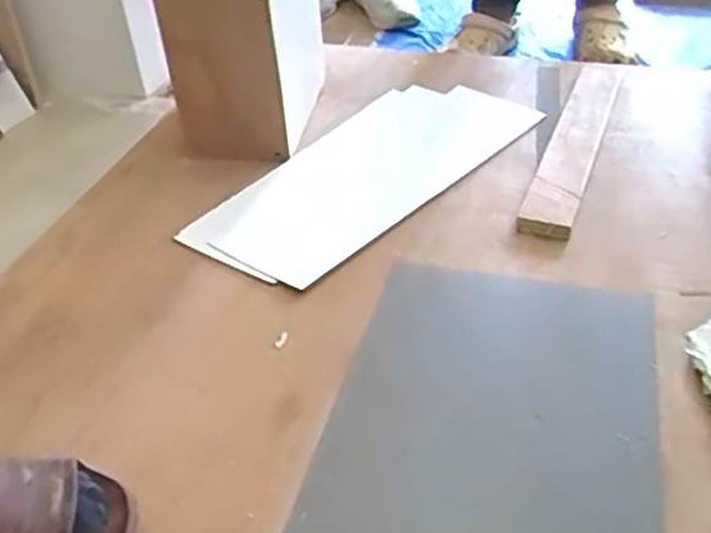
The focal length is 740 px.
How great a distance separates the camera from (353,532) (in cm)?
56.0

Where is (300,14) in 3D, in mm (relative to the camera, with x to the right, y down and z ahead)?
(-88, -405, 1192)

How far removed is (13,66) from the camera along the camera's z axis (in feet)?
4.560

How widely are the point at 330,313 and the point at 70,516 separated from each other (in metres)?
0.310

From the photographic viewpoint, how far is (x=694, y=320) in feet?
2.299

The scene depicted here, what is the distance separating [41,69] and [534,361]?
3.706ft

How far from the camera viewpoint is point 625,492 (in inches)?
22.51

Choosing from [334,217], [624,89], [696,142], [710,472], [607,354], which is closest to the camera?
[710,472]

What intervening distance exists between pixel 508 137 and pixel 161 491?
706 millimetres

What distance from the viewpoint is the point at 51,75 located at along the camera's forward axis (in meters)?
1.398

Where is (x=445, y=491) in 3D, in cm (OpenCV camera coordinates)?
(7.2, 18.0, 59.0)

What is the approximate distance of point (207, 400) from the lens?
27.28 inches

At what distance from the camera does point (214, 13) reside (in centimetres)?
92.2

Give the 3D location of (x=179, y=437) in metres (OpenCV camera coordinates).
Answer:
(-0.155, 0.151, 0.659)

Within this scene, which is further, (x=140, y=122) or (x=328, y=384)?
(x=140, y=122)

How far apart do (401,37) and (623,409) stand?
1076 millimetres

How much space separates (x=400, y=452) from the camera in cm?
62.0

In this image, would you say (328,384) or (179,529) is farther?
(328,384)

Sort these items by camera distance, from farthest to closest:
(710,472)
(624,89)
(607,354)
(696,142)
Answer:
(624,89) → (696,142) → (607,354) → (710,472)

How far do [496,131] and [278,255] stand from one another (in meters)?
0.394

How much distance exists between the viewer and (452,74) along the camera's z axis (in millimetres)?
1158

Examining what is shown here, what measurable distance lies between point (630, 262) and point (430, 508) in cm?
36.6

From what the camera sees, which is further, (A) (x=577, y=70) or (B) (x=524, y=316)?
(A) (x=577, y=70)
